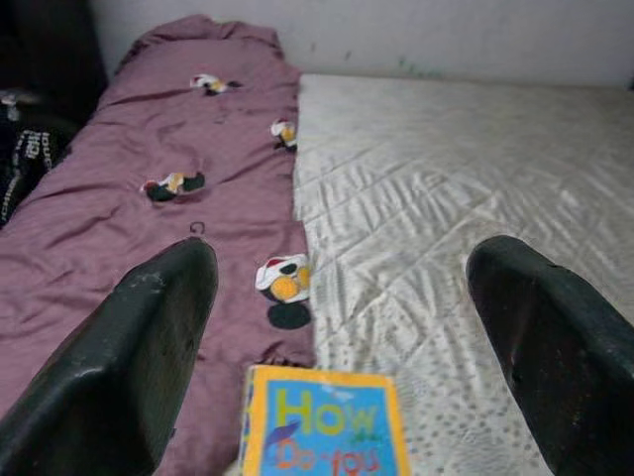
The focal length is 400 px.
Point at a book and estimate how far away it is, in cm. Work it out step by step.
Pixel: (323, 432)
Endpoints: (244, 420), (400, 420)
Span in pixels = 400 - 244 = 156 px
True span ≈ 15.8 cm
Distance = focal length * true span / span in pixels = 400 * 15.8 / 156 = 40.5 cm
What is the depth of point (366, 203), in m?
0.735
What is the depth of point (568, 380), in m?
0.066
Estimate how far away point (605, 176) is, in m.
0.900
